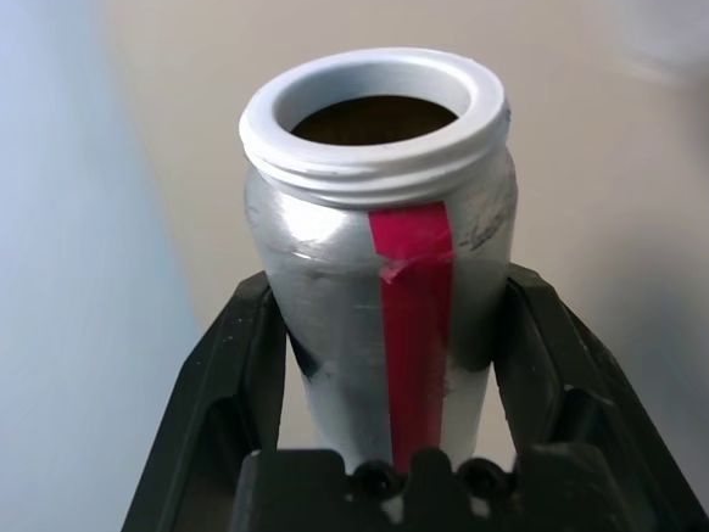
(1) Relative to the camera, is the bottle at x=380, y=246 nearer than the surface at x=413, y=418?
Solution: Yep
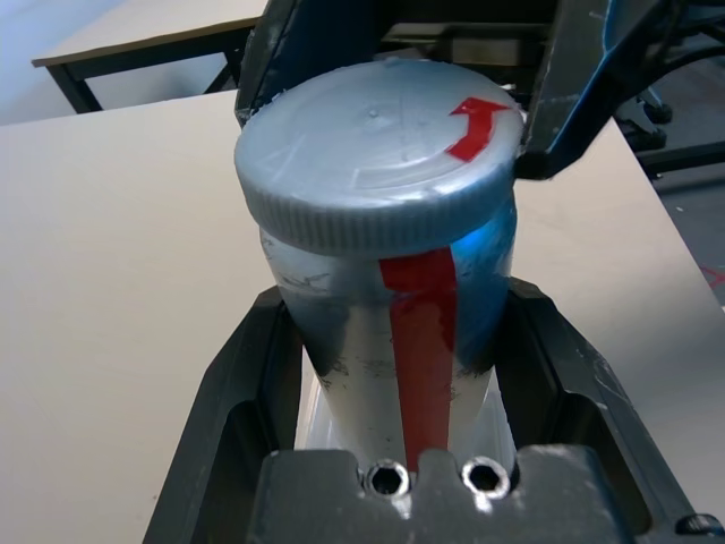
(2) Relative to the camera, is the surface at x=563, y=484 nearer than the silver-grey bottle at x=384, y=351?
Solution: Yep
